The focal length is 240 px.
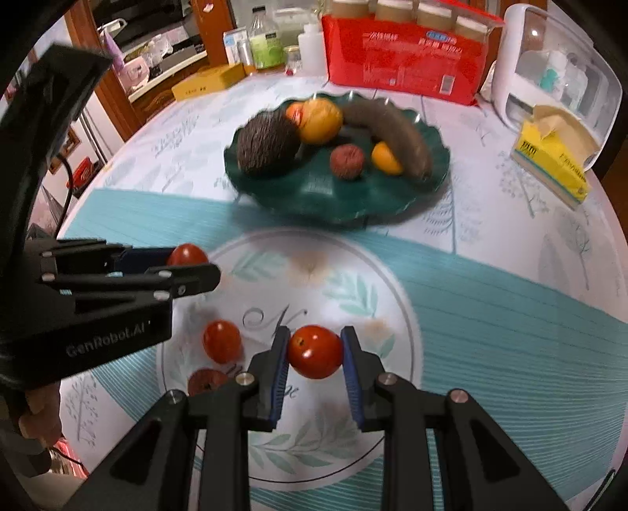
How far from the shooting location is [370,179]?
8.38 inches

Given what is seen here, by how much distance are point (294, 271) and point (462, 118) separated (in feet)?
1.243

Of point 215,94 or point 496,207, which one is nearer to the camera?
point 496,207

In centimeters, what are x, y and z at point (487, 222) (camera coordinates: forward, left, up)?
(18.8, -17.0, 4.7)

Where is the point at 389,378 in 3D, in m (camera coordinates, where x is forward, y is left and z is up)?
(0.075, -0.026, -0.038)

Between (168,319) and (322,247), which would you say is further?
(322,247)

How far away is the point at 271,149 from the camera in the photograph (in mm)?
193

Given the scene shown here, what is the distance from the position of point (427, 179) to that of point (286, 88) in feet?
1.223

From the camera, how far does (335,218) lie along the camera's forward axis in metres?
0.171

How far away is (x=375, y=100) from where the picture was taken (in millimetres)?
189

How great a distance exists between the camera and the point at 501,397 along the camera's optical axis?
0.119m

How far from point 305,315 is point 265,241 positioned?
0.240ft

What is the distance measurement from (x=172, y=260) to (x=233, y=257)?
0.198 ft

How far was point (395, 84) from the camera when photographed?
12.34 inches

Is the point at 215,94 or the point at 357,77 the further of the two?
the point at 215,94

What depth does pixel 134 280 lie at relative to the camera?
0.080m

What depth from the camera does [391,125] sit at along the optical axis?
0.169 metres

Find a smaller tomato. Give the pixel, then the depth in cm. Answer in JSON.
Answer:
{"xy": [314, 350], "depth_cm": 10.1}
